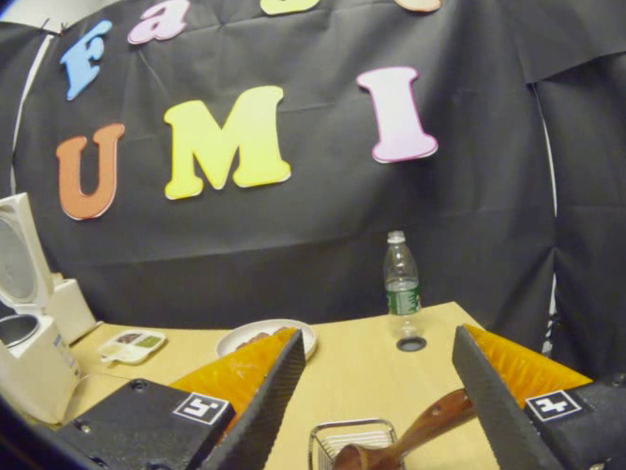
**Check which of the spot at (x=538, y=381) and the spot at (x=215, y=41) is farther from the camera. Answer in a sentence.**
Measured from the camera, the farther of the spot at (x=538, y=381) and the spot at (x=215, y=41) is the spot at (x=215, y=41).

**Report the depth value at the spot at (x=187, y=223). A rough figure will do. Answer in a sentence.**
The spot at (x=187, y=223) has a depth from the camera of 0.75 metres.

**So which is further, the spot at (x=200, y=376) or the spot at (x=217, y=207)? Answer in a sentence.**
Between the spot at (x=200, y=376) and the spot at (x=217, y=207), the object deeper in the scene is the spot at (x=217, y=207).

**What's the spatial distance between the spot at (x=254, y=262) and the spot at (x=187, y=223)? A rough figure will do. Answer in a sentence.**
The real-world distance between the spot at (x=254, y=262) and the spot at (x=187, y=223) is approximately 0.21 metres.

**How far does the camera sit from the spot at (x=254, y=262)? A rough figure will do. Answer in a sentence.**
The spot at (x=254, y=262) has a depth from the camera of 0.75 metres.

